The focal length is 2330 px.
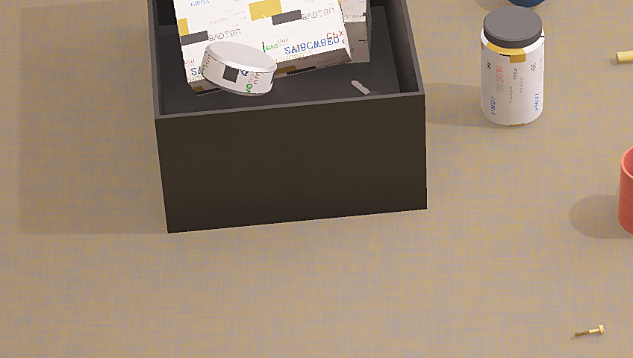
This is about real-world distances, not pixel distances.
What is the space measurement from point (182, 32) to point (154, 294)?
0.34 m

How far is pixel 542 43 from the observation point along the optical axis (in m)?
2.73

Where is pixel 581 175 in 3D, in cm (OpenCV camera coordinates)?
(30.9, -0.4, 272.2)

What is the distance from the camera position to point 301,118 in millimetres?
2586

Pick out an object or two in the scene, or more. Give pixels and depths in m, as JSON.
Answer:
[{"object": "jar", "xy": [512, 66], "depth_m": 2.728}]

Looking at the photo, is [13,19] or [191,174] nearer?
[191,174]

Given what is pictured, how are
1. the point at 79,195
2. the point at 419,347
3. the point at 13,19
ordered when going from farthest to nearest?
the point at 13,19 > the point at 79,195 > the point at 419,347

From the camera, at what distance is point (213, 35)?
2.74 metres

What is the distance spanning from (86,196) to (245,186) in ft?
0.69

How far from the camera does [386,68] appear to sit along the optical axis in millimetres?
2886

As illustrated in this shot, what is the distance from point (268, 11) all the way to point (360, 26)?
5.92 inches

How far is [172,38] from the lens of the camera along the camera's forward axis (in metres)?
2.95

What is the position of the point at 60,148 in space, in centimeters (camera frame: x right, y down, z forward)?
(-30.8, -3.6, 280.2)

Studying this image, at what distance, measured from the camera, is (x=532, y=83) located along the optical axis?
9.036ft

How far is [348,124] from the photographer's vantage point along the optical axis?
2597 mm

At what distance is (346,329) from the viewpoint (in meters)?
2.55

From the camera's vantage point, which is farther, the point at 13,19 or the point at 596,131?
the point at 13,19

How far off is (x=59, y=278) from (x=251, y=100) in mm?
371
